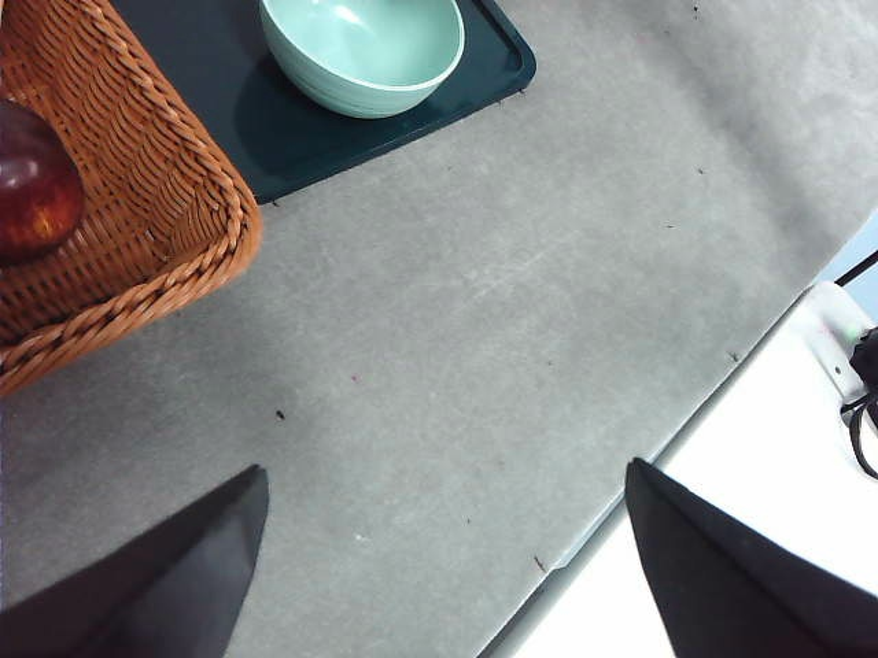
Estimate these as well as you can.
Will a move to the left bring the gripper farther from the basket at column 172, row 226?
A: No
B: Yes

A: No

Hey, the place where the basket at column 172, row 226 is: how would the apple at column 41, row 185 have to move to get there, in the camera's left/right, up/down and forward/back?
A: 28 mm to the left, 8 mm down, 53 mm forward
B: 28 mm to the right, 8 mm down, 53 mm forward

B: 28 mm to the right, 8 mm down, 53 mm forward

